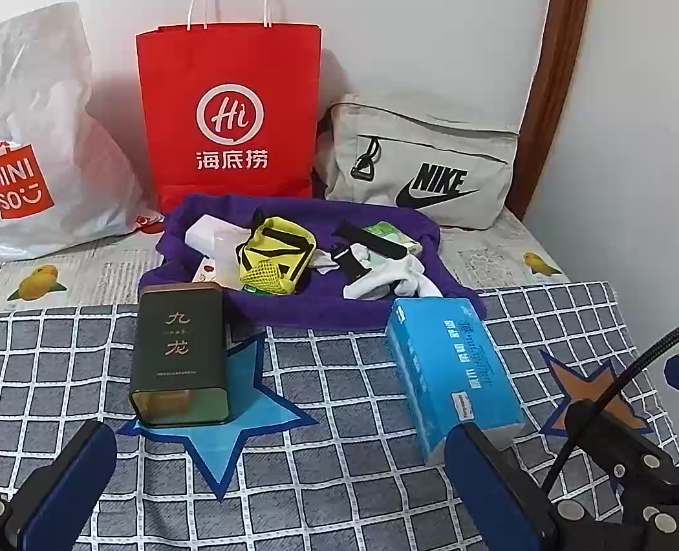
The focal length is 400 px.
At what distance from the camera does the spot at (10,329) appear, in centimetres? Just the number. 32.1
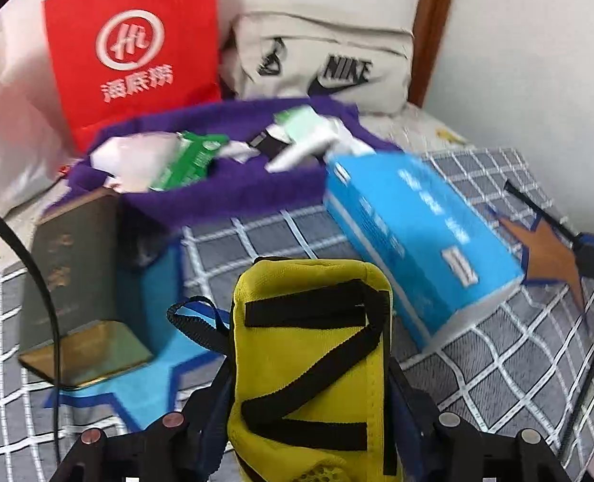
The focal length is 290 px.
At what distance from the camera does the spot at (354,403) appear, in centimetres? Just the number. 9.1
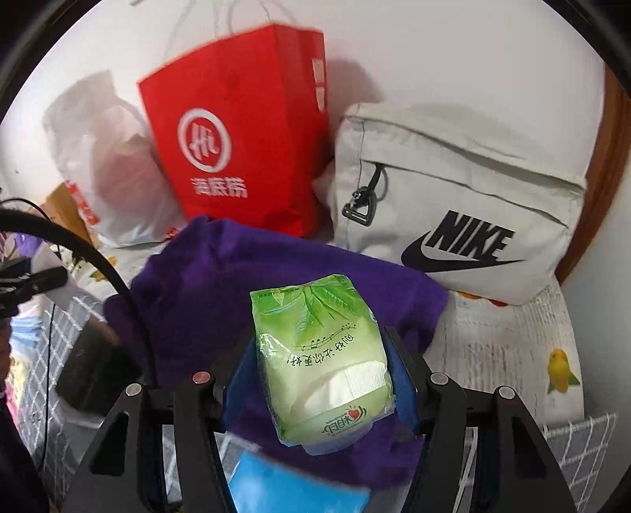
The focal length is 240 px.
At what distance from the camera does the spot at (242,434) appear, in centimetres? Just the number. 16.3
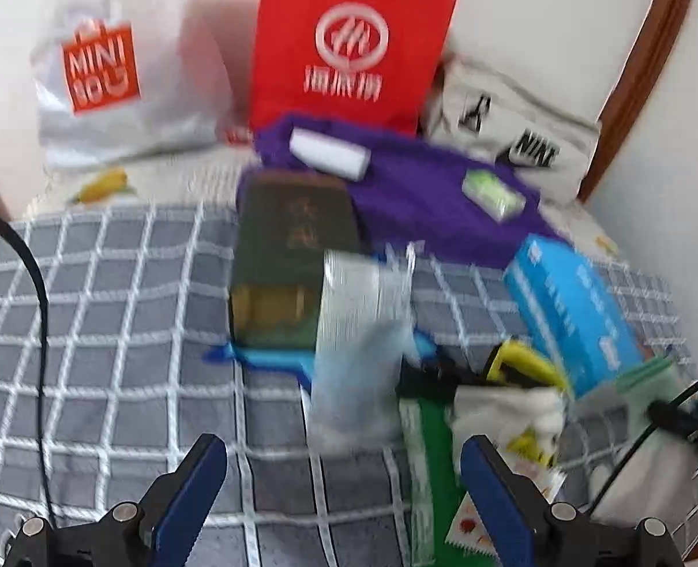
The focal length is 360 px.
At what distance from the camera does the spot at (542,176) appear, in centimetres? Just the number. 49.7
